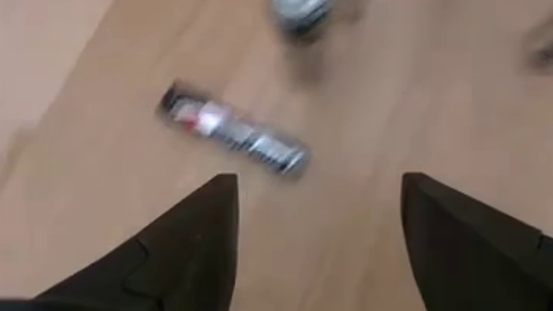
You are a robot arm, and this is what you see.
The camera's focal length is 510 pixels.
depth reading for the battery near 187,108 - 5.8 inches
the battery near 187,108 L/R - Left
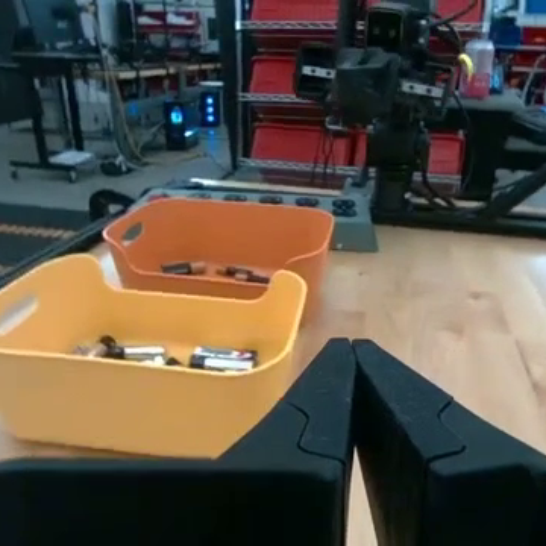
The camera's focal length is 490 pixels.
depth reading for the yellow bin near 70,399 - 11.0 inches
the yellow bin near 70,399 L/R - Left
